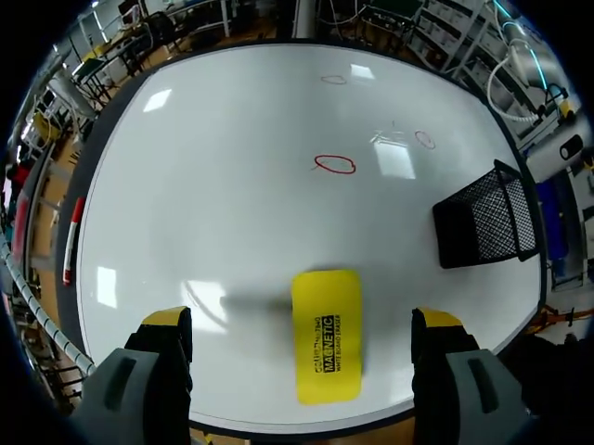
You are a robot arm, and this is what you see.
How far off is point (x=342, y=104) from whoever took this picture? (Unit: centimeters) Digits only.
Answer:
21.1
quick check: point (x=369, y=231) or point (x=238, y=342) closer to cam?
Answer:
point (x=238, y=342)
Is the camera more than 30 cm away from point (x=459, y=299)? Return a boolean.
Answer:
false
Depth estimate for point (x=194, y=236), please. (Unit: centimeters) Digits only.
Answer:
15.8
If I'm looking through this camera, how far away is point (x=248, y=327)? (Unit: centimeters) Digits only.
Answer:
14.2
